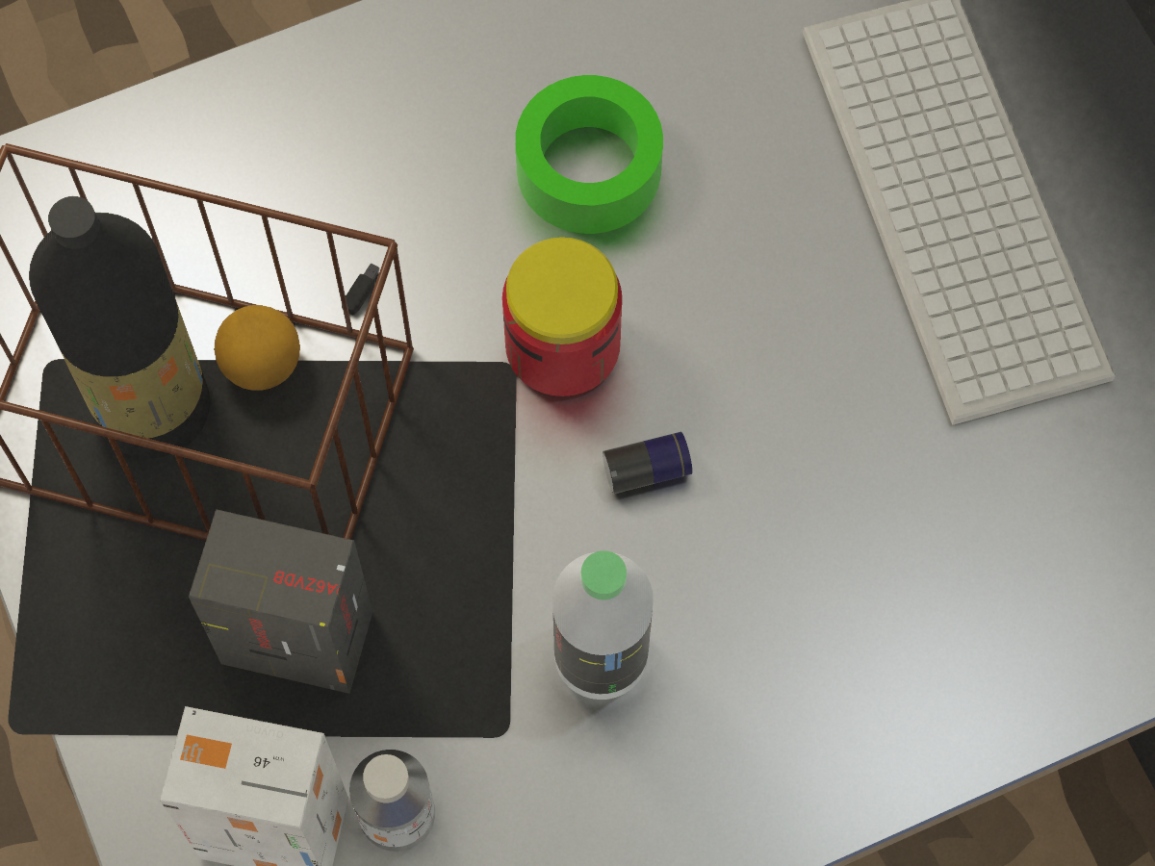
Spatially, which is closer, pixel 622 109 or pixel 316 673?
pixel 316 673

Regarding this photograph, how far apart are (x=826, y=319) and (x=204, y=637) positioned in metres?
0.531

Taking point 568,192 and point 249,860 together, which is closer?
point 249,860

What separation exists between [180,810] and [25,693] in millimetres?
247

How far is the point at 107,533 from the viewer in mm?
1764

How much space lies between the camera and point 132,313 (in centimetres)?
157.3

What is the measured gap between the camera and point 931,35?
6.258ft

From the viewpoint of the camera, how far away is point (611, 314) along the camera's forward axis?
1723 mm

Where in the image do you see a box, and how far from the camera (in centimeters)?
[254,791], 150.9 centimeters

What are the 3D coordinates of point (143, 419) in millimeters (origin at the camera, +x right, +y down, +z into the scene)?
(-314, -10, 1716)

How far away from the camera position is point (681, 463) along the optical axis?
175.6cm

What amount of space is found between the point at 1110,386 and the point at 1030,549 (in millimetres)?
150

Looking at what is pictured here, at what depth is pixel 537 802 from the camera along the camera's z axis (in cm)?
168.9

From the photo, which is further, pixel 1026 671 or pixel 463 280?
pixel 463 280

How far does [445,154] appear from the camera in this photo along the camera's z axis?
1.886 m

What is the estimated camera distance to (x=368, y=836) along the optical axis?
1667 mm

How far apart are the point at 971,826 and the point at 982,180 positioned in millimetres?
997

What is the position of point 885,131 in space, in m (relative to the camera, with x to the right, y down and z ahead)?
(0.243, -0.239, 1.874)
